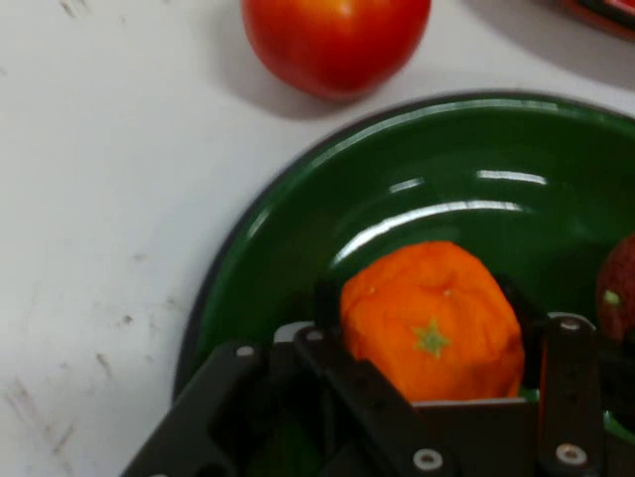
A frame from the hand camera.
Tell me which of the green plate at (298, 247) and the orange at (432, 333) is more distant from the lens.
the green plate
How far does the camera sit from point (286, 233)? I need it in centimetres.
around 21.2 centimetres
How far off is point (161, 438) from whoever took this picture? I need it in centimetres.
around 10.8 centimetres
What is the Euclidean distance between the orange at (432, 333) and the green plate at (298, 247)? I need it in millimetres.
around 73 millimetres
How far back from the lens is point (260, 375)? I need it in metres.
around 0.137 metres
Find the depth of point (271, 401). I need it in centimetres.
around 13.9 centimetres
